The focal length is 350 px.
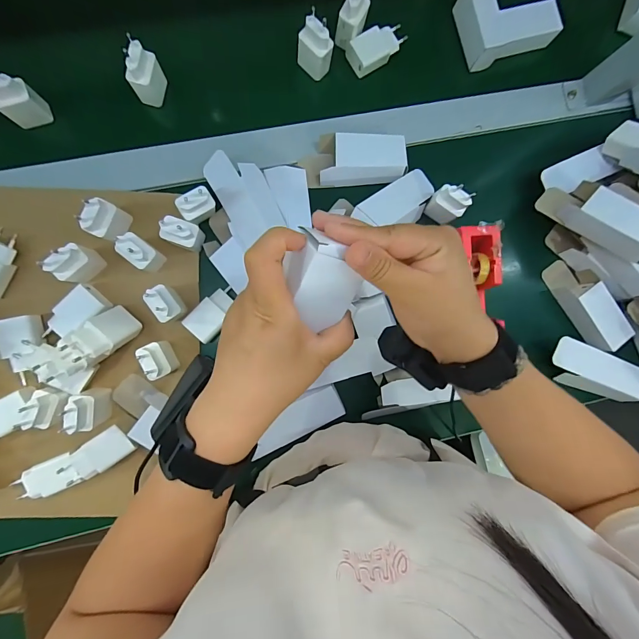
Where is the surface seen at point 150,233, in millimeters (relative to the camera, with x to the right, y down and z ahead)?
(-212, -107, 436)

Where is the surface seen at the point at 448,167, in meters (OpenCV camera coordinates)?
(0.201, -0.237, 0.542)

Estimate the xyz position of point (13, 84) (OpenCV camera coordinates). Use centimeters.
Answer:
(-33.4, -25.6, 37.9)

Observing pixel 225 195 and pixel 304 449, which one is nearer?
pixel 304 449

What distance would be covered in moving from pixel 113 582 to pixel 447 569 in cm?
22.4

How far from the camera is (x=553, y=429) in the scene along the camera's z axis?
0.841 feet

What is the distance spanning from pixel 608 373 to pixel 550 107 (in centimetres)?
37.6

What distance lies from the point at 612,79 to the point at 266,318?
59.4cm

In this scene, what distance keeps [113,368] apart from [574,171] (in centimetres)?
64.9

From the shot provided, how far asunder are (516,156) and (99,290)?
0.58 metres

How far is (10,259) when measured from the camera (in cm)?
40.1

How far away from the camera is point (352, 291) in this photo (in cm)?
23.1

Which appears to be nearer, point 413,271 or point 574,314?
point 413,271

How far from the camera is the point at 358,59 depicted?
0.46 meters

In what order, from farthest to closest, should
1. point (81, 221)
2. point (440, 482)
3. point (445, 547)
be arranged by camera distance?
point (81, 221) → point (440, 482) → point (445, 547)

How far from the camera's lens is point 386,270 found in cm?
20.5

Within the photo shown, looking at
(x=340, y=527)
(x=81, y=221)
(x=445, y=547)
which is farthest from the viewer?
(x=81, y=221)

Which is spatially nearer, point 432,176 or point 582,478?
point 582,478

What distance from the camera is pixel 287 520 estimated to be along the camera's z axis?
0.685ft

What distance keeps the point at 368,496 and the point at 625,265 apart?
17.97 inches

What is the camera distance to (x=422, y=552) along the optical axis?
179mm

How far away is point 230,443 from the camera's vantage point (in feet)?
0.71

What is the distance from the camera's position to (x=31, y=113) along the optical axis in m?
0.41
